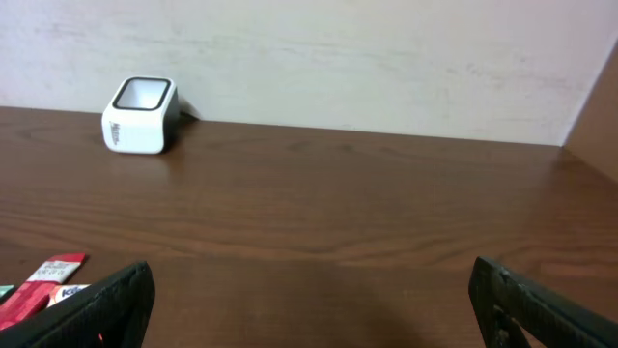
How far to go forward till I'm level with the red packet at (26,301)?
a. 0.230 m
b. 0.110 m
b.
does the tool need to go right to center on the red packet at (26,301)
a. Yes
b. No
b.
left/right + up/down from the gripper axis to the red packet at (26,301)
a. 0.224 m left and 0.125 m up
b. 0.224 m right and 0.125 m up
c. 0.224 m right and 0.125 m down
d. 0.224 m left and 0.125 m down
d.
